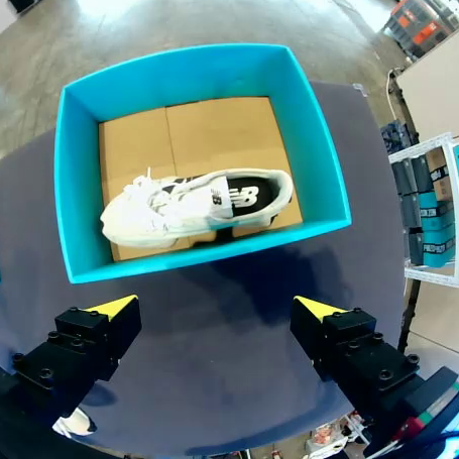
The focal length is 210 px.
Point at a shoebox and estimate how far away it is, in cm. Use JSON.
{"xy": [201, 76], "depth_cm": 29.6}
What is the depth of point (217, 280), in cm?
36.5
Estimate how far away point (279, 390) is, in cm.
36.5
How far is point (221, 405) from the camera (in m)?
0.355
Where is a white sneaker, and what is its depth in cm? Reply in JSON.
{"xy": [156, 212], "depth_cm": 27.6}
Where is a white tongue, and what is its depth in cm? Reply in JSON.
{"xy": [204, 201], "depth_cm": 26.2}
